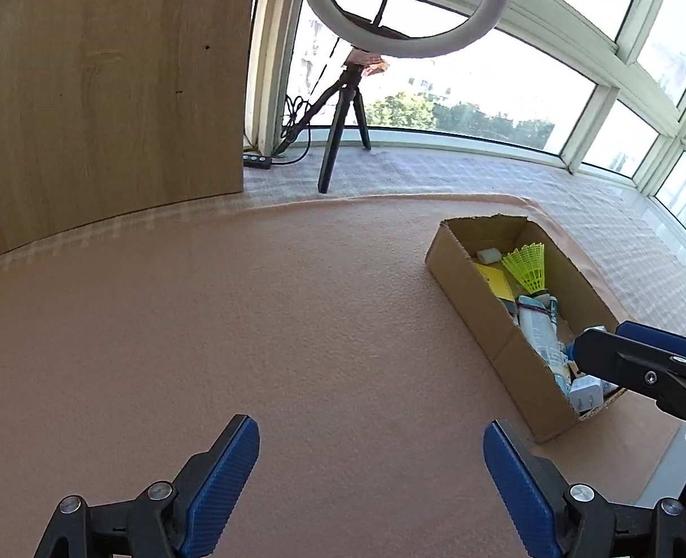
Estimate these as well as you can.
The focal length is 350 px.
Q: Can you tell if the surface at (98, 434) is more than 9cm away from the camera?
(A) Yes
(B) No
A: (A)
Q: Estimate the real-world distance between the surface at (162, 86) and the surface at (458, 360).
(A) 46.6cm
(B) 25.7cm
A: (A)
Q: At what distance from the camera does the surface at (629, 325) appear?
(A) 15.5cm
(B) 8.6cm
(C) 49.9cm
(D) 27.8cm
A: (A)
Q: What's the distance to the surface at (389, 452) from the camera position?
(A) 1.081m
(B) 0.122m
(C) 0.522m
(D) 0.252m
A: (D)
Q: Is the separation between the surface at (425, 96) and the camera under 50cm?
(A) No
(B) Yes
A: (A)
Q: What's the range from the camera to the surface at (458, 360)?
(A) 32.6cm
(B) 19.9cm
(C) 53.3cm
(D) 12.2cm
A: (A)
